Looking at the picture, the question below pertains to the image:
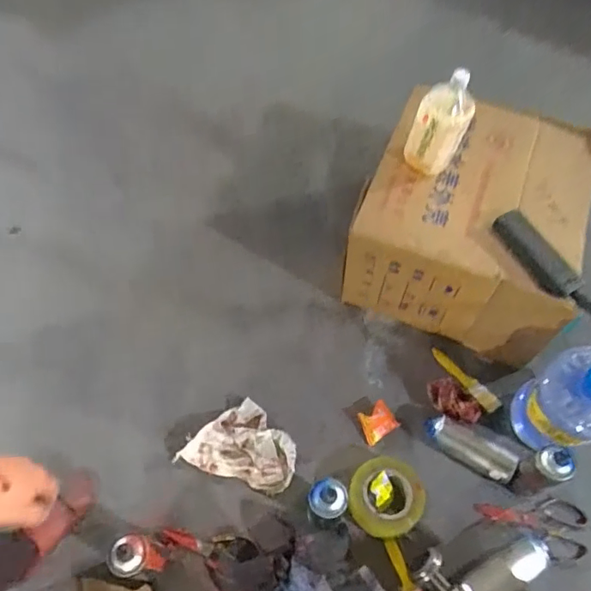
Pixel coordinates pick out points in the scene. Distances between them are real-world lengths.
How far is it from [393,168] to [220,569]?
0.86 metres

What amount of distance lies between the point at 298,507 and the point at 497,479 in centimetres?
38.6

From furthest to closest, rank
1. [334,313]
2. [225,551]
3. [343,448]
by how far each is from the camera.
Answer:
[334,313], [343,448], [225,551]

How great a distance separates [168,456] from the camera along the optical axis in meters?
1.08

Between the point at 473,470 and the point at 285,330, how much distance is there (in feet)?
1.63

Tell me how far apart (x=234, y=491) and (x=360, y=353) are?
1.301 ft

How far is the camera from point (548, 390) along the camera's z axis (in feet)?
2.98

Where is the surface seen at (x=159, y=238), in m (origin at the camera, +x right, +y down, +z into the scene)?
(-0.476, -0.198, 1.825)

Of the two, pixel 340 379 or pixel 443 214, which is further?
pixel 340 379

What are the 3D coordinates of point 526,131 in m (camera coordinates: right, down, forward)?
(0.483, -0.343, 1.092)

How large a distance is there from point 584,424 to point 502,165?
0.53 metres

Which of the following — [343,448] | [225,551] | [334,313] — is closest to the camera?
[225,551]

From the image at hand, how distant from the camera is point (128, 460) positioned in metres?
1.09

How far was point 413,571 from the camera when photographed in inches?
36.05

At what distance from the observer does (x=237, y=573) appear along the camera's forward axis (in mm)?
918

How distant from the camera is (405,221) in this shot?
3.457 feet

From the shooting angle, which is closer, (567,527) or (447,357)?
(567,527)

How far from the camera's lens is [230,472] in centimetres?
104.1

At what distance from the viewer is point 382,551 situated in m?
0.94

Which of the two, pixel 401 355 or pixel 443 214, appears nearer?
pixel 443 214

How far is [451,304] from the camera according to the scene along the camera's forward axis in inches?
42.09

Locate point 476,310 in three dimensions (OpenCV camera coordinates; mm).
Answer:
(367, 32, 1053)

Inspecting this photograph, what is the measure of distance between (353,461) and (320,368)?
0.21 metres
